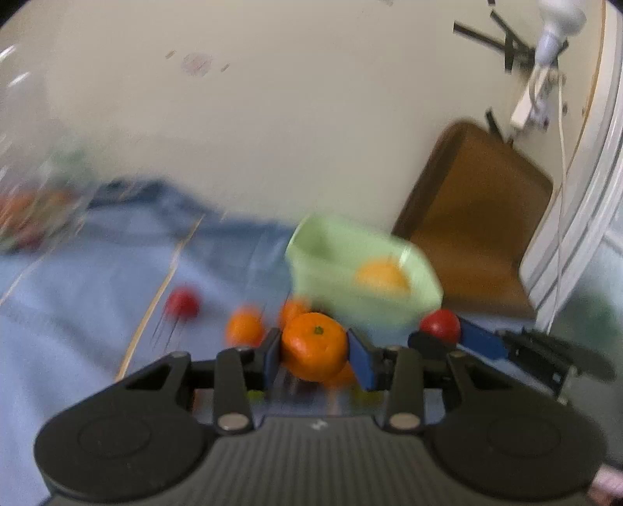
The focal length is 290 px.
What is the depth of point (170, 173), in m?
0.344
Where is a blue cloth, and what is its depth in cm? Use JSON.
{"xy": [78, 311], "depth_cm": 18.1}
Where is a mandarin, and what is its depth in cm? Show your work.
Location: (314, 346)
Endpoints: (282, 347), (348, 347)
Span in pixels = 348 - 282 = 66 px
True span ≈ 3.2 cm
Distance = focal length * true span / span in pixels = 290 * 3.2 / 66 = 14.1 cm
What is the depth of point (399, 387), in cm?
7.6
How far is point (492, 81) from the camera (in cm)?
33.7
